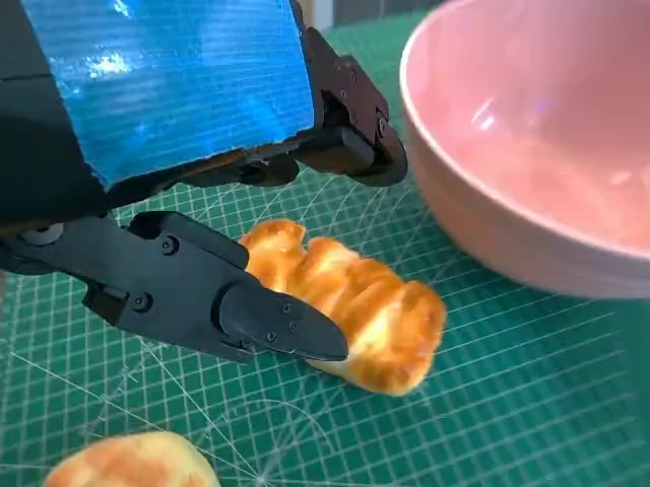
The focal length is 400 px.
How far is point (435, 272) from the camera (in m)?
0.239
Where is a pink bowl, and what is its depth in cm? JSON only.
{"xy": [528, 152], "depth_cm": 27.4}
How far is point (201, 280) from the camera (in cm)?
9.3
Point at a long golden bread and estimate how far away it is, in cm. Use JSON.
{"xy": [377, 305], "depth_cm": 18.1}
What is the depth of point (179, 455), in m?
0.155
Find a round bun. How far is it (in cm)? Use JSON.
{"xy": [127, 463], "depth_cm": 14.8}
